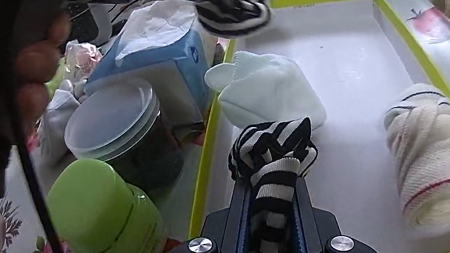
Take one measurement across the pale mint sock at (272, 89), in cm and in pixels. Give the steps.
Real size ≈ 6.4 cm
Opposite edges: (213, 90), (314, 89)
Size in pixels = √((314 − 213)² + (90 − 89)²) = 101 px
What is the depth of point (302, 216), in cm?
9.1
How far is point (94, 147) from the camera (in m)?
0.15
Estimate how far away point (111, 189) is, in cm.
12.2
